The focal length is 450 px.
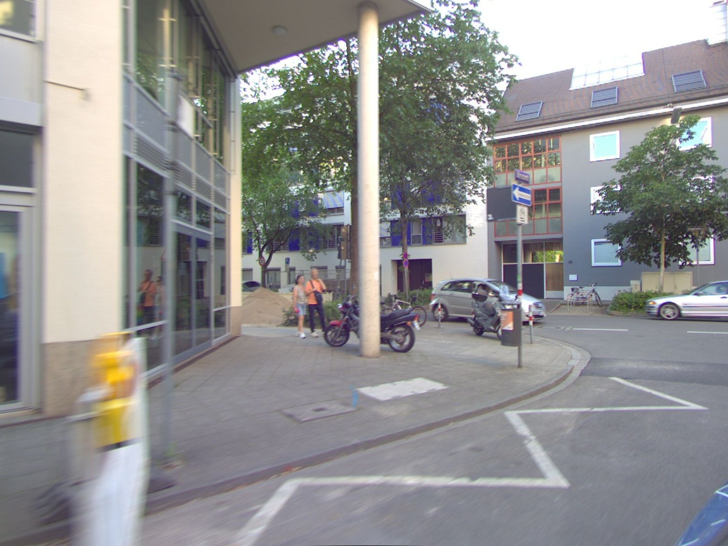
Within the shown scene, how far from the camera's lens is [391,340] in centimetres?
931

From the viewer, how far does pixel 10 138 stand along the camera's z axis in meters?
5.30

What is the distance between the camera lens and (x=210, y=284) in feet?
31.9

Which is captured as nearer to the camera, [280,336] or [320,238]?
[280,336]

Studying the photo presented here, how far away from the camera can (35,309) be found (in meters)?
5.06

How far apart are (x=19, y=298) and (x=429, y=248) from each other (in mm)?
27014

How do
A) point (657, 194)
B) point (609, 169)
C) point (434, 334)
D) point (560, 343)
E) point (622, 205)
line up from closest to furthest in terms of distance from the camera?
point (560, 343), point (434, 334), point (657, 194), point (622, 205), point (609, 169)

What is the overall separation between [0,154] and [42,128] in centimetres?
166

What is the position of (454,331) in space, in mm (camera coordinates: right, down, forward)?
(2625, 1648, 13123)

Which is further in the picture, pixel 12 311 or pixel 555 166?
pixel 555 166

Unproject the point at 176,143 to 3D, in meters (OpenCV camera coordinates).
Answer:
(-1.67, -1.11, 4.03)

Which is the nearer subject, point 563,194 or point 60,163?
point 60,163

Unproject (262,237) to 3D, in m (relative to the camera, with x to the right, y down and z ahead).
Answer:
(-7.12, -2.39, 31.78)

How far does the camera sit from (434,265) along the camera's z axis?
30508 mm

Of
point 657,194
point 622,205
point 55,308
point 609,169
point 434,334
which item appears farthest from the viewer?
point 609,169

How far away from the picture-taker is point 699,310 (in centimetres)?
1547

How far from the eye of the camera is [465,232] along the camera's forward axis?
81.2ft

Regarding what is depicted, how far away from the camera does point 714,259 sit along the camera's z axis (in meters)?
22.8

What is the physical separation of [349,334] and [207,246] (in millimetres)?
3557

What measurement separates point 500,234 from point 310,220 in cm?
1278

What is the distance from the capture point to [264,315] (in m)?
15.9

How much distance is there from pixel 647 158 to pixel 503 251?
11.4 m

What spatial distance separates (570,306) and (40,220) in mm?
22109
